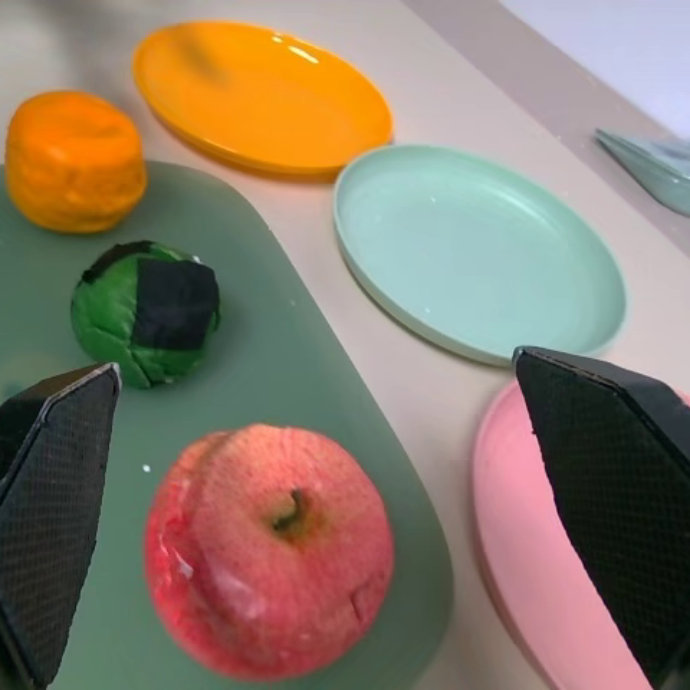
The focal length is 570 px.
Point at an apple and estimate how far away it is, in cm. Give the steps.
Position in the image: (269, 549)
Endpoints: (145, 552), (393, 552)
Size in pixels = 393 - 145 = 248 px
True size ≈ 7.6 cm
Distance from the camera = focal length × true size / size in pixels = 570 × 7.6 / 248 = 17.5 cm
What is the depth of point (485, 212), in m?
0.409
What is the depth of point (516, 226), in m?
0.403
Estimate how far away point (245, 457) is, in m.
0.177
